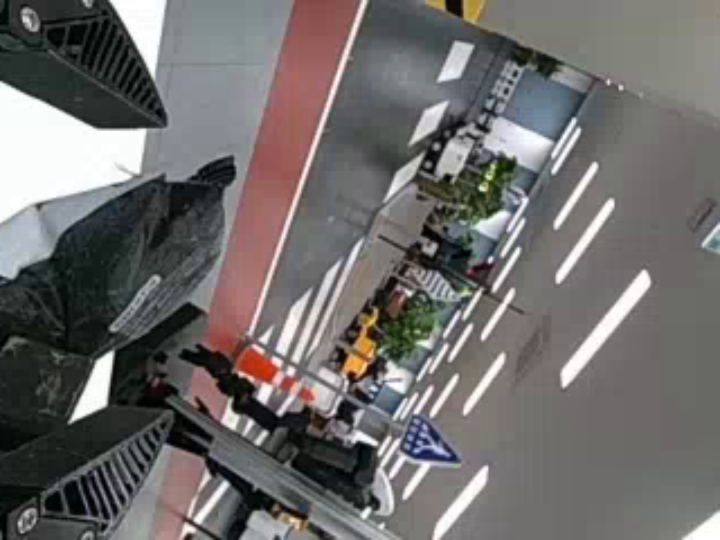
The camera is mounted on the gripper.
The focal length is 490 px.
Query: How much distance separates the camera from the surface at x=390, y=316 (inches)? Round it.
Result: That's 347 inches.
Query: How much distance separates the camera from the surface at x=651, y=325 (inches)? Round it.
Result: That's 137 inches.
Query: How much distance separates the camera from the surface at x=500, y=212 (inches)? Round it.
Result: That's 345 inches.
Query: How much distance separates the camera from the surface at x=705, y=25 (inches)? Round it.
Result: That's 64 inches.
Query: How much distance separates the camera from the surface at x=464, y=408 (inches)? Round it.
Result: That's 285 inches.
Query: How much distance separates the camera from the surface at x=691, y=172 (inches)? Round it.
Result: That's 161 inches.
